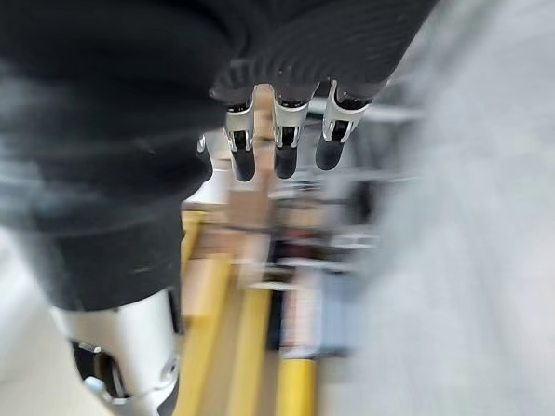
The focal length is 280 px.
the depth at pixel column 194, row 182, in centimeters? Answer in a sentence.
From the viewpoint of this photo, pixel column 194, row 182 is 6.1 cm away.
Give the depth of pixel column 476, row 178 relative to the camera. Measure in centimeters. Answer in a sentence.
The depth of pixel column 476, row 178 is 101.0 cm.
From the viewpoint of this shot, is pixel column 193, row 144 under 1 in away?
No
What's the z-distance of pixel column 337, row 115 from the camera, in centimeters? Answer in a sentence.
Measured from the camera, pixel column 337, row 115 is 13.4 cm away.
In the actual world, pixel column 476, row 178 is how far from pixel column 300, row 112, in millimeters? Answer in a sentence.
Between pixel column 476, row 178 and pixel column 300, row 112, the distance is 1114 mm.
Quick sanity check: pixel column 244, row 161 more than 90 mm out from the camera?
Yes
